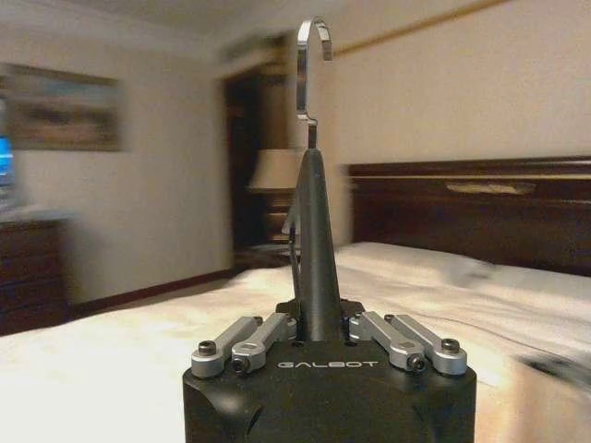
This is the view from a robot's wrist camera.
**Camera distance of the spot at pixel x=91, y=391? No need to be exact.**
1.0 m

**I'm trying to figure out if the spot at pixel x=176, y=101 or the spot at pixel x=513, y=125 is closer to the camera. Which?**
the spot at pixel x=513, y=125

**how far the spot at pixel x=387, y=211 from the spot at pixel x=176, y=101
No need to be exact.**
2.4 m

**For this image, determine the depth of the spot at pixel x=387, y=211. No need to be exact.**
2.4 m

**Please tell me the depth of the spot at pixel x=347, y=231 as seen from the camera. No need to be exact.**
2.8 m

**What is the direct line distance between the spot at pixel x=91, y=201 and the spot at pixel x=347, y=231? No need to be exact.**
2.2 m

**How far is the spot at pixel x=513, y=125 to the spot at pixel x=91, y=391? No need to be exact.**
2.1 m

